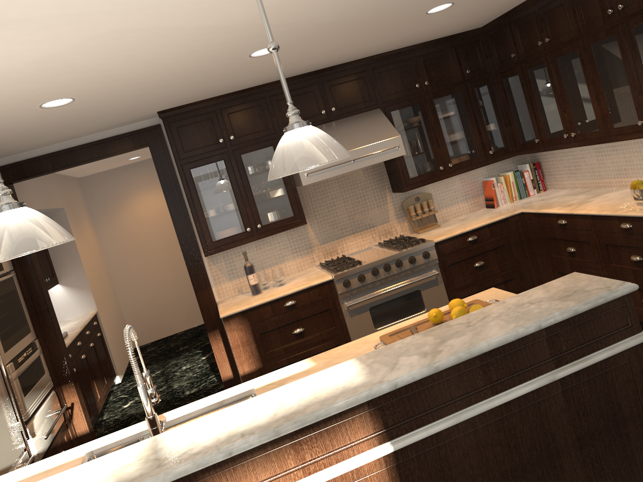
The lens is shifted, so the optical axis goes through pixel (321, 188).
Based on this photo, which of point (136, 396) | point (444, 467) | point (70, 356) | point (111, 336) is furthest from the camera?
point (111, 336)

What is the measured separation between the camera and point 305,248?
16.7 ft

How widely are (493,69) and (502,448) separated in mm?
4032

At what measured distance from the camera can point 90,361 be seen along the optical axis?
5.62 metres

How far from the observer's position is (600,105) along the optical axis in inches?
160

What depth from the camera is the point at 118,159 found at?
23.2ft

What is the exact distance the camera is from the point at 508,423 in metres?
1.87

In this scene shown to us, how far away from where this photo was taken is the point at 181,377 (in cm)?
606

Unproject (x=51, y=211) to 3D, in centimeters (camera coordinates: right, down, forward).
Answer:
(-311, 26, 638)

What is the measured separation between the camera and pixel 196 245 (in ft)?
15.9

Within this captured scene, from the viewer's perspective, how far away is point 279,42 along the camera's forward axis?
3.39 m

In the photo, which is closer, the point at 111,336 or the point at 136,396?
the point at 136,396

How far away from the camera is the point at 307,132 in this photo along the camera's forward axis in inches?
75.9

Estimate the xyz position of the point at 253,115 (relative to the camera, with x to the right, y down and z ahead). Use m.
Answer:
(-0.58, -0.62, 4.70)

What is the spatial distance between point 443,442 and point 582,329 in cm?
63

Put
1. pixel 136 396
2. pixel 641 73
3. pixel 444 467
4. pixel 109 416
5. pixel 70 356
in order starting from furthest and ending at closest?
pixel 136 396 → pixel 109 416 → pixel 70 356 → pixel 641 73 → pixel 444 467

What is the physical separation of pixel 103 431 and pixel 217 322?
1.57 meters

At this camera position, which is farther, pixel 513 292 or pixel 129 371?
pixel 129 371

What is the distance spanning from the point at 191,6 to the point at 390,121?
292cm

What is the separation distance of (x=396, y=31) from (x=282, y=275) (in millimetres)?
2170

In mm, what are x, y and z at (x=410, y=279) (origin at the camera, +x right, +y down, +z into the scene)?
(750, 762, 4645)

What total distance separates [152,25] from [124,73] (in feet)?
2.43

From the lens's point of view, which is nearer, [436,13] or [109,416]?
[436,13]
